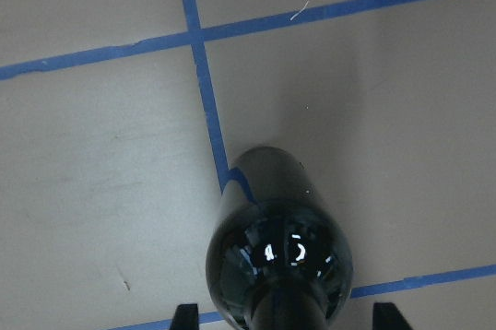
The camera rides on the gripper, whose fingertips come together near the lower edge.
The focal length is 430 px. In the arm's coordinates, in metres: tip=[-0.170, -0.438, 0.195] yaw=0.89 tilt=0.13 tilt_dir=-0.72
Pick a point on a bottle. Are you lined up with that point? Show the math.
Bottle: at (278, 261)
Spot straight below the gripper: (267, 185)
Gap right in the image ≈ -0.001 m
Gap up in the image ≈ 0.014 m (measured in the arm's xy plane; from this camera angle, the point appears below the landing spot)
Image right, in the arm's axes = (cos(yaw), sin(yaw)) = (cos(0.89), sin(0.89)) = (0.629, 0.777)
Image up, in the arm's axes = (-sin(yaw), cos(yaw)) = (-0.777, 0.629)
Move = gap right × image right + gap up × image up = -0.001 × (0.629, 0.777) + 0.014 × (-0.777, 0.629) = (-0.012, 0.008) m
Target = tip + move = (-0.170, -0.438) + (-0.012, 0.008) = (-0.182, -0.430) m
Distance to move = √((-0.012)² + 0.008²) = 0.014 m
Lined up (within 0.02 m)? 0.014 < 0.02, so yes
